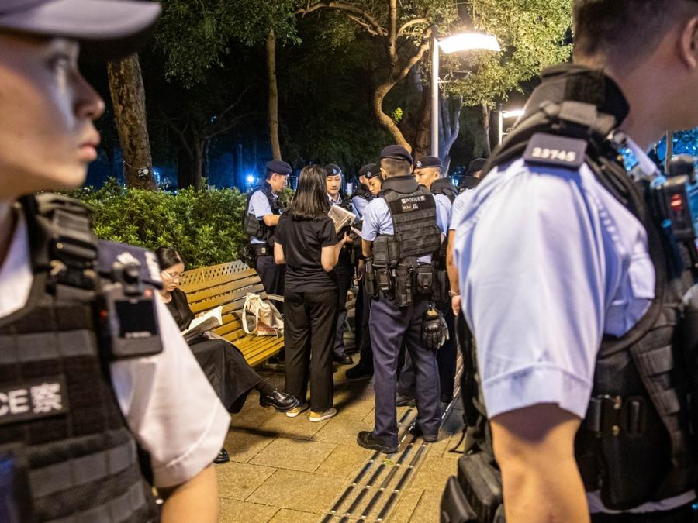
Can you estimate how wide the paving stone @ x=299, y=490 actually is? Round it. Approx. 1 foot
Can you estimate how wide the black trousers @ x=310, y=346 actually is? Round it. Approx. 1 foot
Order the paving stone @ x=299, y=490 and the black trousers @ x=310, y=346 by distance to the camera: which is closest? The paving stone
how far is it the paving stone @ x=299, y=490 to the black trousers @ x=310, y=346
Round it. Approx. 4 feet
